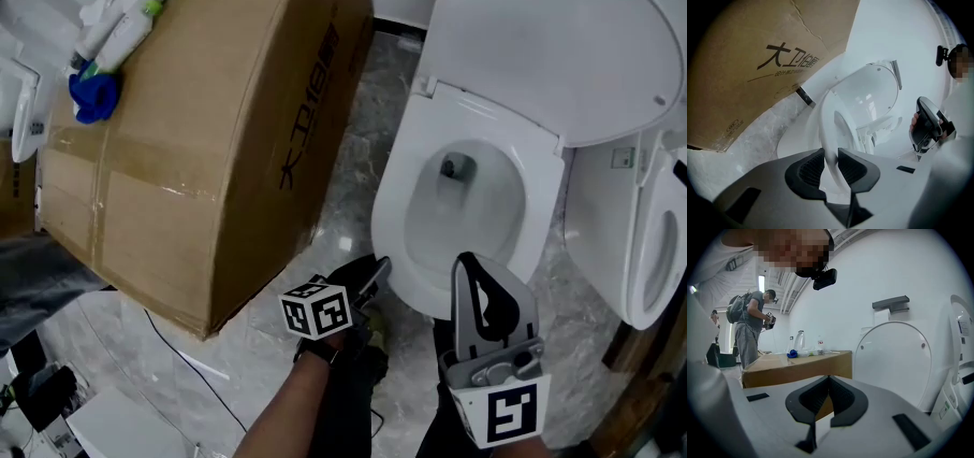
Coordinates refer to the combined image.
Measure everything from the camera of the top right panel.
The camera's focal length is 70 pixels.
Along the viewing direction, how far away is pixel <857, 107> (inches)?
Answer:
17.3 inches
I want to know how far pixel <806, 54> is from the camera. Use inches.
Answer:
8.2 inches
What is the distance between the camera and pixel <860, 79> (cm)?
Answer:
32.7 centimetres
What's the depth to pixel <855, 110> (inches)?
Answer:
17.7 inches
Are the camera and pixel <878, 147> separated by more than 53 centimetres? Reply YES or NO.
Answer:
YES
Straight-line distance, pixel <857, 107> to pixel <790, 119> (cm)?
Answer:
55.9 centimetres
